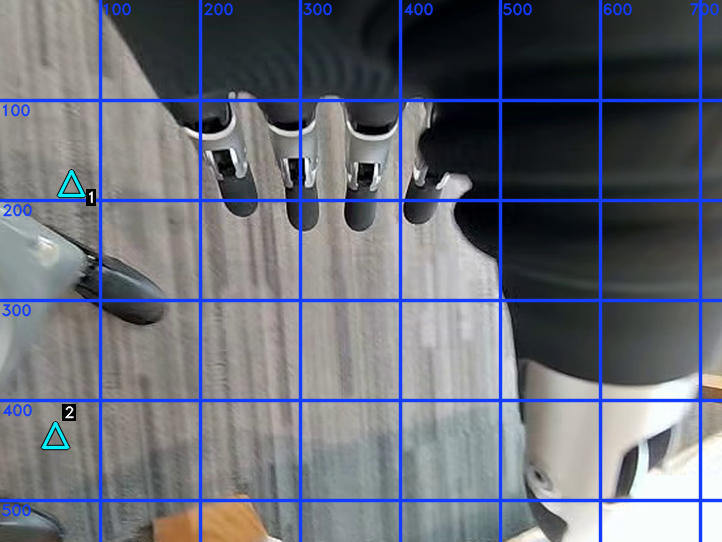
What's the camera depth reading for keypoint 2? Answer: 499 millimeters
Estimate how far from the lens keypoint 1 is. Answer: 520 millimeters
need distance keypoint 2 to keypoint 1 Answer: 315 millimeters
